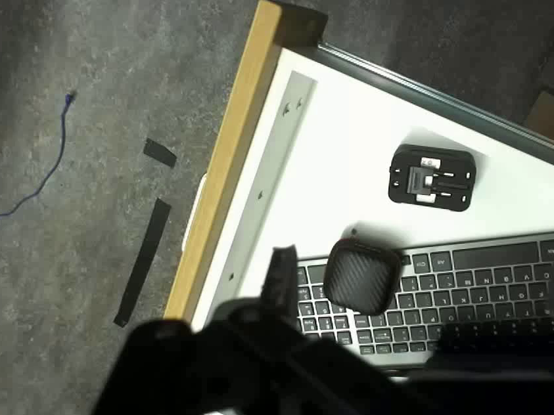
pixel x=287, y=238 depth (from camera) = 53.3 cm.
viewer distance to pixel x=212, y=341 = 11.7 cm.
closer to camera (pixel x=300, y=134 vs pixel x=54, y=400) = Pixel x=300, y=134.
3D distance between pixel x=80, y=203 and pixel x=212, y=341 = 153.8 cm.
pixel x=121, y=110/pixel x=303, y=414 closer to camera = Pixel x=303, y=414.
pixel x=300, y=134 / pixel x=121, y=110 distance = 102.8 cm.
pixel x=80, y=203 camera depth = 154.3 cm.
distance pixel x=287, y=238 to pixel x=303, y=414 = 43.5 cm.
